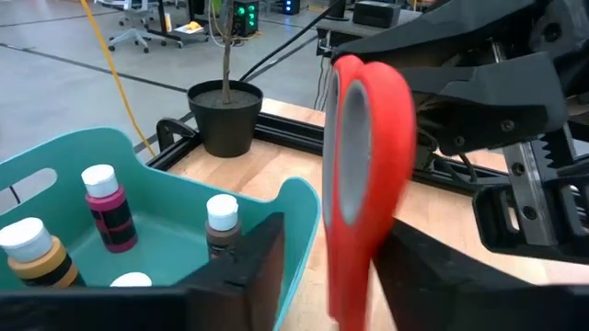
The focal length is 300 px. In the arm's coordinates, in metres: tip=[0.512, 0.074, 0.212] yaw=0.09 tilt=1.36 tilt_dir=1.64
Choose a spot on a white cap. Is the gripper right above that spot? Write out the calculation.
White cap: at (25, 237)
Where the gripper would land: (324, 220)
Gap right in the picture ≈ -0.204 m
Gap up in the picture ≈ 0.076 m (measured parallel to the ground, though from here the point appears below the landing spot)
Picture right, in the arm's axes = (cos(yaw), sin(yaw)) = (cos(0.09), sin(0.09)) = (0.996, 0.090)
Picture up, in the arm's axes = (-sin(yaw), cos(yaw)) = (-0.090, 0.996)
Move = gap right × picture right + gap up × picture up = -0.204 × (0.996, 0.090) + 0.076 × (-0.090, 0.996) = (-0.210, 0.057) m
Target = tip + move = (0.512, 0.074) + (-0.210, 0.057) = (0.302, 0.131) m
Length of the move = √((-0.210)² + 0.057²) = 0.218 m
Lined up (within 0.02 m)? 0.218 ≥ 0.02, so no
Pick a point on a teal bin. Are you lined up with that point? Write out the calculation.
Teal bin: at (167, 197)
Where the gripper would land: (324, 220)
Gap right in the picture ≈ -0.148 m
Gap up in the picture ≈ 0.194 m
Picture right, in the arm's axes = (cos(yaw), sin(yaw)) = (cos(0.09), sin(0.09)) = (0.996, 0.090)
Picture up, in the arm's axes = (-sin(yaw), cos(yaw)) = (-0.090, 0.996)
Move = gap right × picture right + gap up × picture up = -0.148 × (0.996, 0.090) + 0.194 × (-0.090, 0.996) = (-0.165, 0.180) m
Target = tip + move = (0.512, 0.074) + (-0.165, 0.180) = (0.347, 0.254) m
Length of the move = √((-0.165)² + 0.180²) = 0.244 m
Lined up (within 0.02 m)? 0.244 ≥ 0.02, so no
